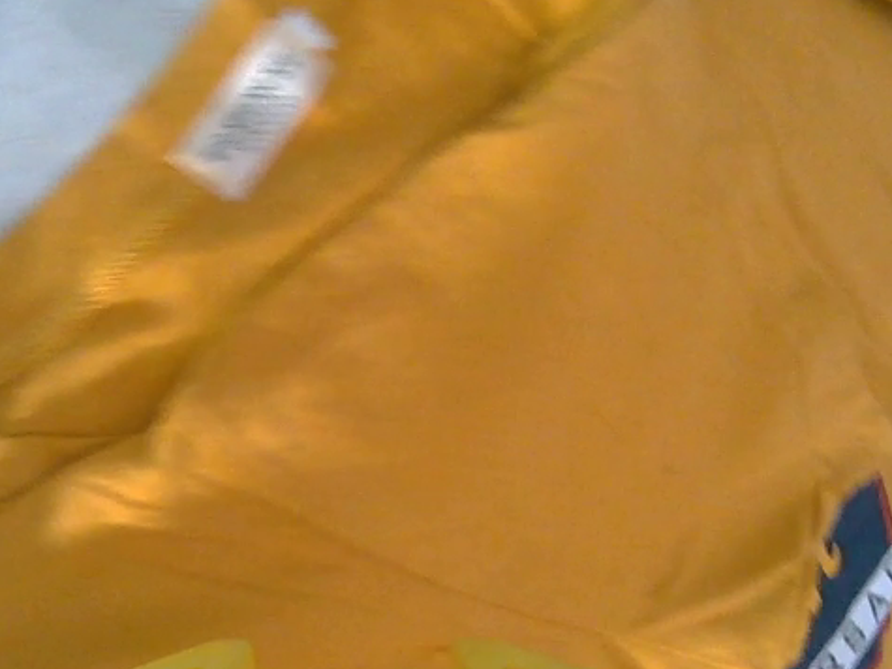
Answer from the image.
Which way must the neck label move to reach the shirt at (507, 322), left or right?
right
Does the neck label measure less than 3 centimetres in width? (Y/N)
Y
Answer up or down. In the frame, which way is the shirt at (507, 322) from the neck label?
down
